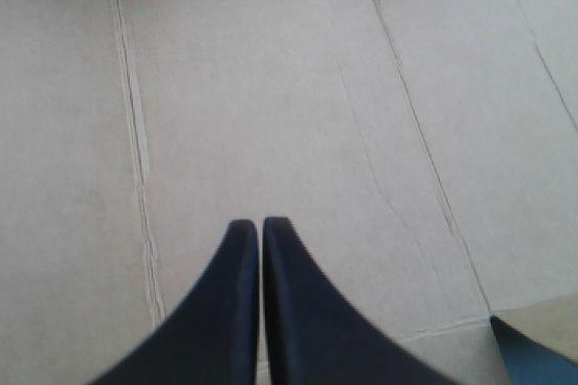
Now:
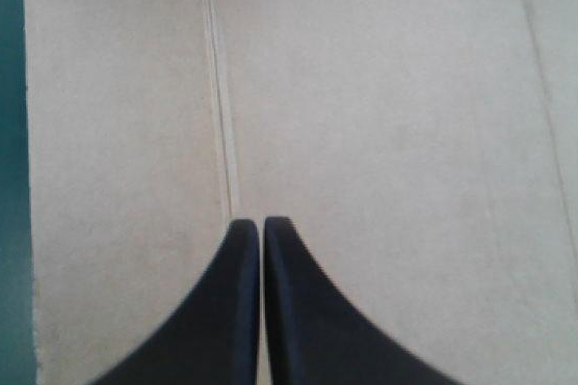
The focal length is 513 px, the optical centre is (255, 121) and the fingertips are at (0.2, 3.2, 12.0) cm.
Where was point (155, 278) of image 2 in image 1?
[70, 229]
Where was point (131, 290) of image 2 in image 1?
[46, 236]
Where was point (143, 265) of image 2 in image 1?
[58, 217]
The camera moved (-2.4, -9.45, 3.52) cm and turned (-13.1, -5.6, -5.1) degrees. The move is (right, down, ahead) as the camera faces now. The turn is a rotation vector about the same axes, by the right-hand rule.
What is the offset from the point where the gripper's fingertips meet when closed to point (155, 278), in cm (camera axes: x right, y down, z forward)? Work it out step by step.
Same point in image 1: (70, 229)
Lens distortion: small
Corrected for the turn = (70, 229) rotated by (13.1, 5.6, 5.1) degrees = (124, 95)
Disparity in y = 95 - 278 = -183 px
Pixels from centre = 95 - 121 = -26 px
Depth = (focal length · move down - pixels from centre · move ahead) / disparity = (513 · (-9.45) - (-26) · 3.52) / (-183) = (-4847.85 - (-91.52)) / (-183) = -4756.33 / (-183) = 26.0 cm
Right of the camera = (x - centre x) · depth / focal length = (155 - 255) · 26.0 / 513 = -5.1 cm
Down from the camera = (y - centre y) · depth / focal length = (278 - 121) · 26.0 / 513 = 8.0 cm
Offset = (right, down, depth) - fingertips = (-5.1, 8.0, 26.0) - (0.2, 3.2, 12.0) = (-5.3, 4.8, 14.0) cm
Would closing now pinch that exact spot? no
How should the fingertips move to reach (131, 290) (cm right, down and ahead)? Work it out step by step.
Same point in image 1: (46, 236)
Lens distortion: small
Corrected for the turn = (46, 236) rotated by (13.1, 5.6, 5.1) degrees = (102, 99)
Disparity in y = 99 - 290 = -191 px
Pixels from centre = 99 - 121 = -22 px
Depth = (focal length · move down - pixels from centre · move ahead) / disparity = (513 · (-9.45) - (-22) · 3.52) / (-191) = (-4847.85 - (-77.44)) / (-191) = -4770.41 / (-191) = 25.0 cm
Right of the camera = (x - centre x) · depth / focal length = (131 - 255) · 25.0 / 513 = -6.0 cm
Down from the camera = (y - centre y) · depth / focal length = (290 - 121) · 25.0 / 513 = 8.2 cm
Offset = (right, down, depth) - fingertips = (-6.0, 8.2, 25.0) - (0.2, 3.2, 12.0) = (-6.2, 5.0, 13.0) cm
Would closing now pinch that exact spot? no
